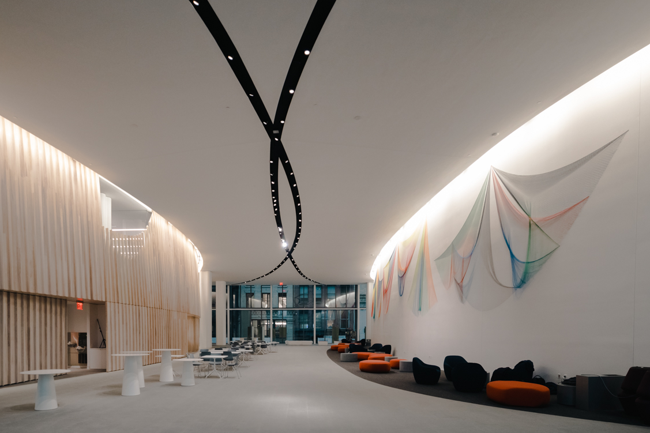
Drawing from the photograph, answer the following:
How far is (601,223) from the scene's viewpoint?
7699mm

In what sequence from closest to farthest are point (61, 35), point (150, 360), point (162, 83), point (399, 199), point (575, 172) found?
point (61, 35) → point (162, 83) → point (575, 172) → point (399, 199) → point (150, 360)

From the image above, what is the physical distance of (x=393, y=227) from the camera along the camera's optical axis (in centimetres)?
1836

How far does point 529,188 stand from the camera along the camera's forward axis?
951cm

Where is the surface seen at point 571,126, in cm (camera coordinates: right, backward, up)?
(428, -850, 157)

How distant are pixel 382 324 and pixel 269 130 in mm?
18622

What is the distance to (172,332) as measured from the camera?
1991 cm

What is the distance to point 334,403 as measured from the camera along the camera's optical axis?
767 centimetres

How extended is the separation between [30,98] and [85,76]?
1.38m

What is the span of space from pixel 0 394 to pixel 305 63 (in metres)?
8.01

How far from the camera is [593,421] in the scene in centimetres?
637

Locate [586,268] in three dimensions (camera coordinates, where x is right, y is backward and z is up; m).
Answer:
(4.21, -7.91, -0.84)

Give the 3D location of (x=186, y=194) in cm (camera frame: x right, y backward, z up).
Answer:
(-391, -1312, 62)

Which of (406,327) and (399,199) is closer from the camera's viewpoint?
(399,199)

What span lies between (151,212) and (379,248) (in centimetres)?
1086

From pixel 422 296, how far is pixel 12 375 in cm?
1182

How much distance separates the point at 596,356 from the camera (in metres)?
7.68

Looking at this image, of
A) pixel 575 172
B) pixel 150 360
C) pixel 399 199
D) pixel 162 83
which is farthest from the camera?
pixel 150 360

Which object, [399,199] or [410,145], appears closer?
[410,145]

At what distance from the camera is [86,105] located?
24.8 ft

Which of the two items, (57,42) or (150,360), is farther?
(150,360)

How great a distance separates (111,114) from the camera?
7.93 meters

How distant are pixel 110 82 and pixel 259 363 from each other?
1221cm
